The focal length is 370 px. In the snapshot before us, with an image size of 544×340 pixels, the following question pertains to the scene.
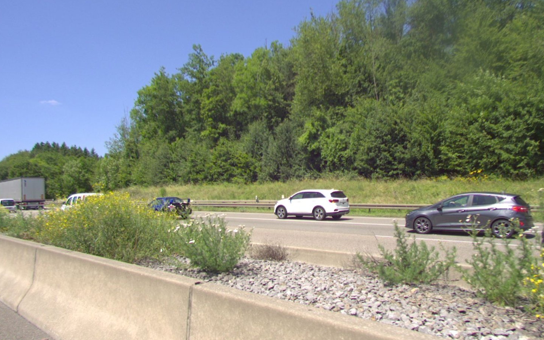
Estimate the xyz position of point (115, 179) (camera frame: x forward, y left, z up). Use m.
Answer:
(61.82, 25.62, -1.59)

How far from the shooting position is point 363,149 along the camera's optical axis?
99.8ft

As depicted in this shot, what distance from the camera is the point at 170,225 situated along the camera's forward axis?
5.28 m

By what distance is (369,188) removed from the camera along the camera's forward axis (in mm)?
28849

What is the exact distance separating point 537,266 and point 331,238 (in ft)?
20.7

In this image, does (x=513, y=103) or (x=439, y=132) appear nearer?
(x=513, y=103)

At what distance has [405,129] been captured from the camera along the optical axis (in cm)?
2837

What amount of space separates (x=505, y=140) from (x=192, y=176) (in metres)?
33.8

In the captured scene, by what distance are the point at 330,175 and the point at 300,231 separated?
1988 centimetres

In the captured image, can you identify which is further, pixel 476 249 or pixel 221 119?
pixel 221 119

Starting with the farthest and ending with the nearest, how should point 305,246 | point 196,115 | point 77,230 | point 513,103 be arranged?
point 196,115 > point 513,103 > point 305,246 > point 77,230

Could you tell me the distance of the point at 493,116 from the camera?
24685 mm

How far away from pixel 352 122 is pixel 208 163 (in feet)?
64.4

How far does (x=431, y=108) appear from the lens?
27627 mm

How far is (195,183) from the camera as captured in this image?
155ft

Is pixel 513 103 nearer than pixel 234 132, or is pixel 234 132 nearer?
pixel 513 103

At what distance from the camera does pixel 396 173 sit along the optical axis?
28.9 m

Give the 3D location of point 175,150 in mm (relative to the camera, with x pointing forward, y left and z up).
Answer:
(52504, 13514, 2682)

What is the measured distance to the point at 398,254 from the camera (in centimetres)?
880

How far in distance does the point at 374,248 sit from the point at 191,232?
19.4 feet

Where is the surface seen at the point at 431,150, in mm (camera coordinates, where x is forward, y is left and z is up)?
(27170, -11774, 1411)

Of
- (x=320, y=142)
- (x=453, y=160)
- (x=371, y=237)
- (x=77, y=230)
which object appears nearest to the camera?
(x=77, y=230)

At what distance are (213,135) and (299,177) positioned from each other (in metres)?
14.6
